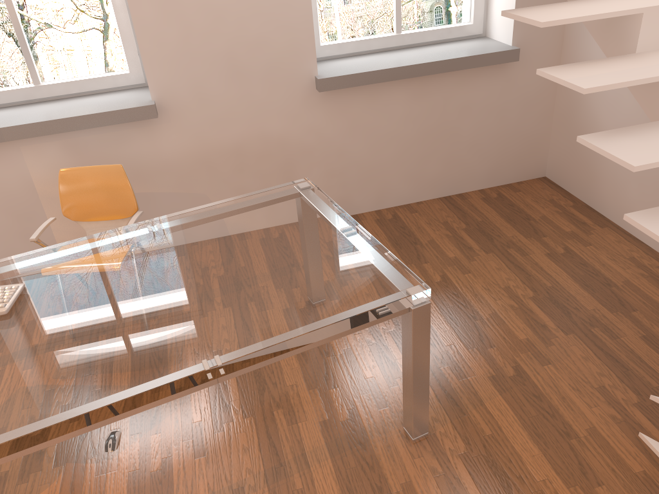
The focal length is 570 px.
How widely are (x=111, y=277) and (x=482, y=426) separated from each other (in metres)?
1.61

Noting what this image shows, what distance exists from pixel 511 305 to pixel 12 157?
290 cm

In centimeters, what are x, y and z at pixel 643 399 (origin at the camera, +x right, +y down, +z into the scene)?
(134, 65, 243)

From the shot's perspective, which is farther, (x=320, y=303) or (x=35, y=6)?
(x=35, y=6)

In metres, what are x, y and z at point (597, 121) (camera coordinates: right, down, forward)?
(1.70, -0.80, 3.62)

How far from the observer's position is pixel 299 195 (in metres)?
2.67

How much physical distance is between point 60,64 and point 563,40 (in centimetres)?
407

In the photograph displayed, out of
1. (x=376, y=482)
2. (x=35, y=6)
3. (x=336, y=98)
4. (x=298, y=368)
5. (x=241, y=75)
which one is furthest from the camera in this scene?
(x=35, y=6)

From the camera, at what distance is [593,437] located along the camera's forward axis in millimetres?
2287

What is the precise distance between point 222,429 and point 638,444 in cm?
169

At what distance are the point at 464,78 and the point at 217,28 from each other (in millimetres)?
1610

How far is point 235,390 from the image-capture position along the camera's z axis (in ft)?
8.74

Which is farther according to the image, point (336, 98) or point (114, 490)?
point (336, 98)

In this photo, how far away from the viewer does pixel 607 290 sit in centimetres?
308

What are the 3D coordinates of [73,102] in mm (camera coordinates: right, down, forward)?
(-1519, -858, 3388)

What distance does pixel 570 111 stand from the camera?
3.86 meters

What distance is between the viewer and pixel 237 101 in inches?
135

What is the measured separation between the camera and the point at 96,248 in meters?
2.39

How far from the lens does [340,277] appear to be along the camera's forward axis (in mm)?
2067

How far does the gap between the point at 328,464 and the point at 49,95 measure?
2.71 meters

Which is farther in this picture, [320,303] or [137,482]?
[137,482]

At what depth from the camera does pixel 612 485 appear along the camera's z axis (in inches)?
82.7

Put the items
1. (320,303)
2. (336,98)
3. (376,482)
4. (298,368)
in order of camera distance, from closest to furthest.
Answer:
(320,303), (376,482), (298,368), (336,98)
